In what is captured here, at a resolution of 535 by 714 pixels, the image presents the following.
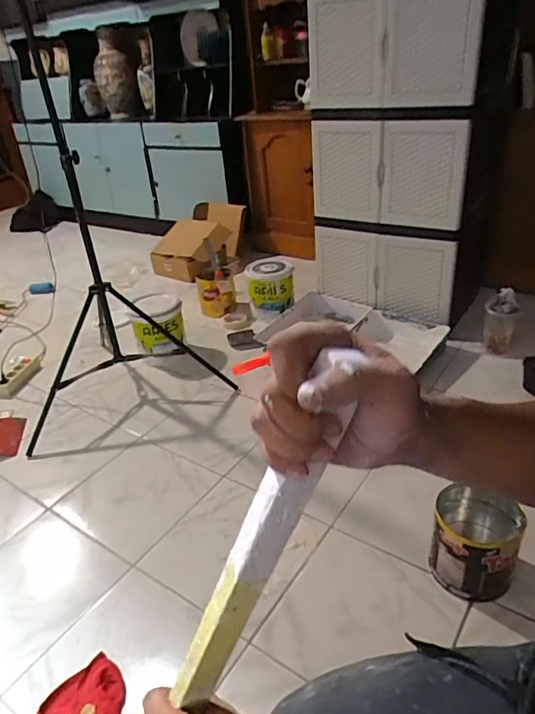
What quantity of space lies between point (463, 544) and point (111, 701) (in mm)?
637

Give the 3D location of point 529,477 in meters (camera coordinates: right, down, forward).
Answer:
(0.203, 0.094, 0.396)

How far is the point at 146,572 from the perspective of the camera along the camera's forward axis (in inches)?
40.75

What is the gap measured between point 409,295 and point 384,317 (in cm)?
12.0

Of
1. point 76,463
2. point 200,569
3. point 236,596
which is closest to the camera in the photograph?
point 236,596

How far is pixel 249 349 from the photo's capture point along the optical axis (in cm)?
178.1

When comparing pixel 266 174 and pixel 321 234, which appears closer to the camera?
pixel 321 234

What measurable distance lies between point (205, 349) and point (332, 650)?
1.096 meters

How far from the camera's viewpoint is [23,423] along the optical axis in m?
1.474

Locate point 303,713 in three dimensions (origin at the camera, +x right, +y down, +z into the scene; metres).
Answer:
(0.045, 0.447, 0.640)

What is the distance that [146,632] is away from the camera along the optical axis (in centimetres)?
92.6

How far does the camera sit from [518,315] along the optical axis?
1645 millimetres

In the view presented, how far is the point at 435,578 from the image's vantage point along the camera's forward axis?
0.987m

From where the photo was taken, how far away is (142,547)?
1.099 meters

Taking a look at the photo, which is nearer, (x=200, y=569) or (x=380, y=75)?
(x=200, y=569)

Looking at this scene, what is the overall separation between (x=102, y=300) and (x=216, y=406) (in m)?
0.461

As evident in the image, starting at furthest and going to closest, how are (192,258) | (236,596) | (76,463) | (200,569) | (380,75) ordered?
(192,258) → (380,75) → (76,463) → (200,569) → (236,596)

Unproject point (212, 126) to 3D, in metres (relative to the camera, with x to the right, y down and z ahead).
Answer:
(-0.284, -1.192, 2.635)

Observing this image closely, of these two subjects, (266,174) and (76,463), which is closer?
(76,463)

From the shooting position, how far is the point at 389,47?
1.586m

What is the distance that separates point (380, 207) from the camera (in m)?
1.723

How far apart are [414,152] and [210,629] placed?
1580 millimetres

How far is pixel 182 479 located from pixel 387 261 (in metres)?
1.043
